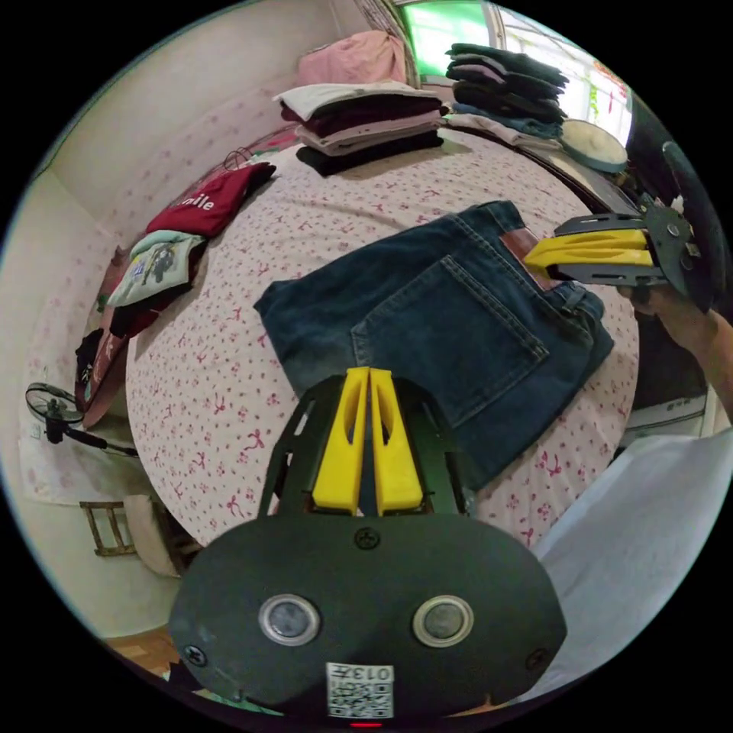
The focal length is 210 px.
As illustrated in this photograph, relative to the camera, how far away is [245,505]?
9.85 inches

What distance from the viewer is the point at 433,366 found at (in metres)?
0.225

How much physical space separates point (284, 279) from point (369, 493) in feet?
1.187

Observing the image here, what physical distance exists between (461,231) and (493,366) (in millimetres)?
190

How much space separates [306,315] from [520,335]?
261mm

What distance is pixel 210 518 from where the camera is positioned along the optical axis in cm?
25.2

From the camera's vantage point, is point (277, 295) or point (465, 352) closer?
point (465, 352)

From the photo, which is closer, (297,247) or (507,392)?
(507,392)

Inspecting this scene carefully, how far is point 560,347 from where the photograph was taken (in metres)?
0.189

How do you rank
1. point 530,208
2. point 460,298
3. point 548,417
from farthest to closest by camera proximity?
1. point 530,208
2. point 460,298
3. point 548,417

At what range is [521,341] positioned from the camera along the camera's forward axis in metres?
0.205

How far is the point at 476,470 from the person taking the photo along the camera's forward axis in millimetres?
183

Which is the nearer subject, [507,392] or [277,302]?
[507,392]

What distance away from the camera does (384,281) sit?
0.845ft

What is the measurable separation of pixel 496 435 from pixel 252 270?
0.493 meters

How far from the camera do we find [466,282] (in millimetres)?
236

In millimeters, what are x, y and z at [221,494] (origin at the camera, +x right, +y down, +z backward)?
(-234, 193, -260)

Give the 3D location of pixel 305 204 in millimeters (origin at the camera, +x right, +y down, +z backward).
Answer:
(-153, -408, -413)

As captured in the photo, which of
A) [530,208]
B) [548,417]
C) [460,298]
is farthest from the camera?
[530,208]

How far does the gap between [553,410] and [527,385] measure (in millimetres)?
40

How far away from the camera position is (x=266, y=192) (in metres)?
0.487

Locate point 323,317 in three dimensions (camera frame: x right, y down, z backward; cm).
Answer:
(-5.7, -7.0, -26.1)

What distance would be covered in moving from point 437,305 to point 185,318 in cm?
53.7
